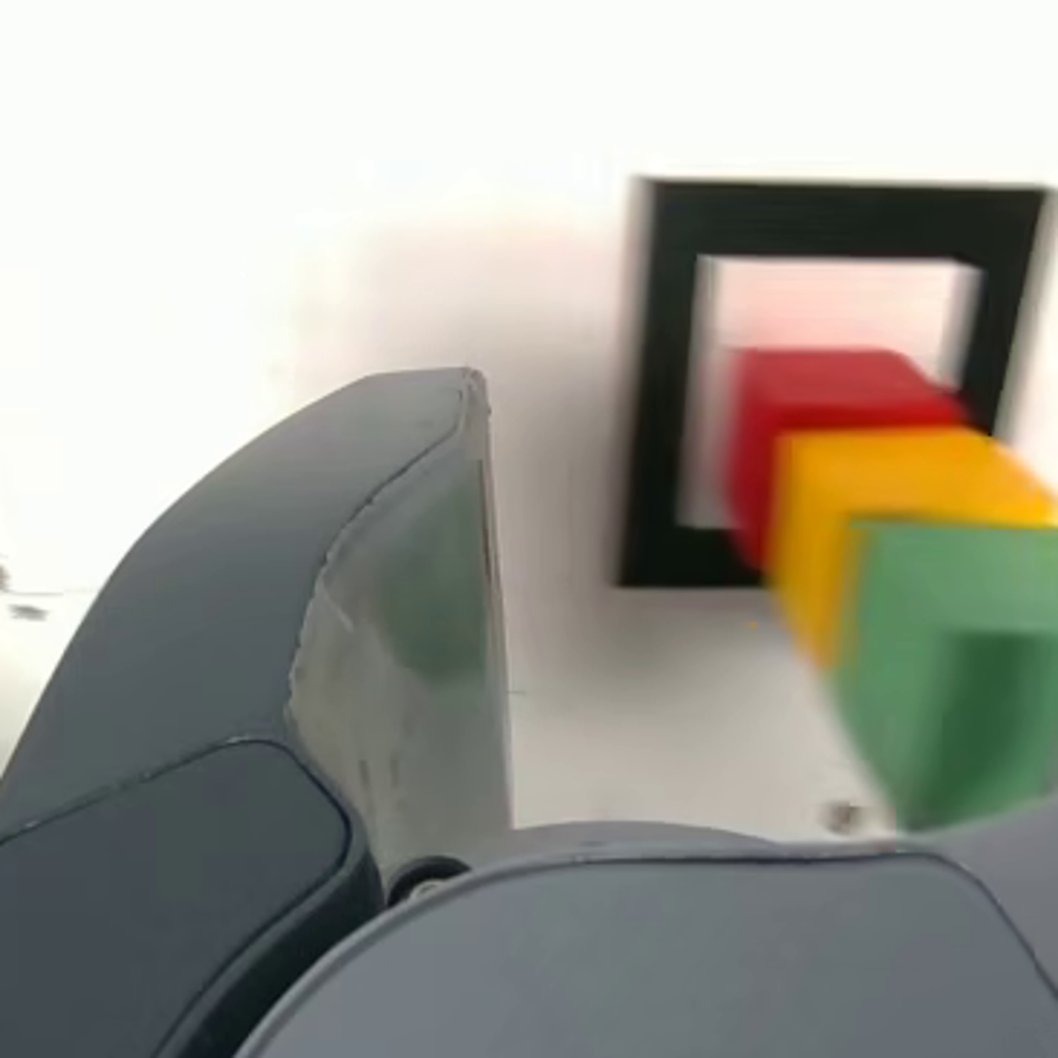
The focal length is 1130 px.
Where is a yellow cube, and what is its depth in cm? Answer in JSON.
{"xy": [836, 475], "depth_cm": 22.0}
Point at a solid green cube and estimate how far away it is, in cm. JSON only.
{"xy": [964, 654], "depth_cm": 17.3}
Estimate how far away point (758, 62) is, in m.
0.246
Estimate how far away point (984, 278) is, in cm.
26.6
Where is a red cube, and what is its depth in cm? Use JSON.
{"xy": [790, 388], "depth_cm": 24.8}
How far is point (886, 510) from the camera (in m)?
0.207
